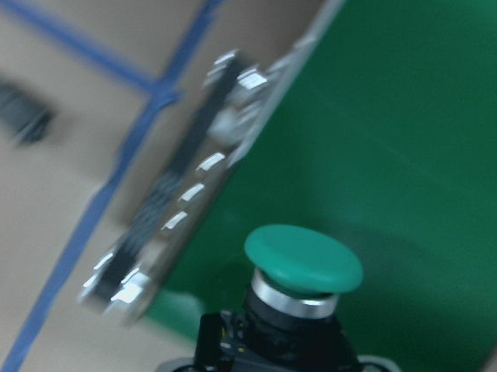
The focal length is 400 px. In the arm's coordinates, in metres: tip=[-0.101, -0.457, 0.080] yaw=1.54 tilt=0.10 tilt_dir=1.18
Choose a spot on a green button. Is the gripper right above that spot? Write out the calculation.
Green button: pixel (300, 258)
Where the gripper would land: (267, 338)
Error right in the image ≈ 0.007 m
Error up in the image ≈ 0.041 m
Image right, in the arm's axes = (cos(yaw), sin(yaw)) = (cos(1.54), sin(1.54)) = (0.031, 1.000)
Image up, in the arm's axes = (-sin(yaw), cos(yaw)) = (-1.000, 0.031)
Move = error right × image right + error up × image up = 0.007 × (0.031, 1.000) + 0.041 × (-1.000, 0.031) = (-0.041, 0.008) m
Target = tip + move = (-0.101, -0.457) + (-0.041, 0.008) = (-0.142, -0.449) m
Distance to move = √((-0.041)² + 0.008²) = 0.042 m
Lined up (within 0.02 m)? 0.042 ≥ 0.02, so no
